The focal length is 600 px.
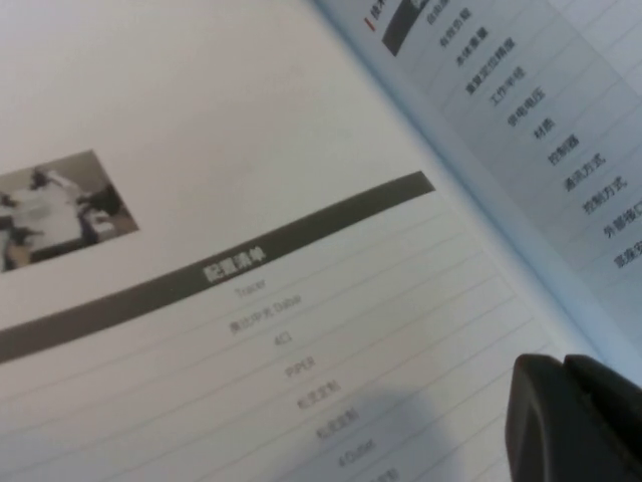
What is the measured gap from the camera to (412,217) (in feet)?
0.636

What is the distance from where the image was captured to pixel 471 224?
0.194 meters

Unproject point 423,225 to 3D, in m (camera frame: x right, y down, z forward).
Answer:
(0.034, -0.008, 0.193)

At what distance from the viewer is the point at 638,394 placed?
0.307 feet

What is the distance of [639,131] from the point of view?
146mm

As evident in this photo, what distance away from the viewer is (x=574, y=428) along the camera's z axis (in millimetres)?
84

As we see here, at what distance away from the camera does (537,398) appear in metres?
0.094

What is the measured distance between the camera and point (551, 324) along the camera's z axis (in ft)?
0.606

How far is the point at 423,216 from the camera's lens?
0.194 metres

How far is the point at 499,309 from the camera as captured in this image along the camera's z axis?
0.606ft
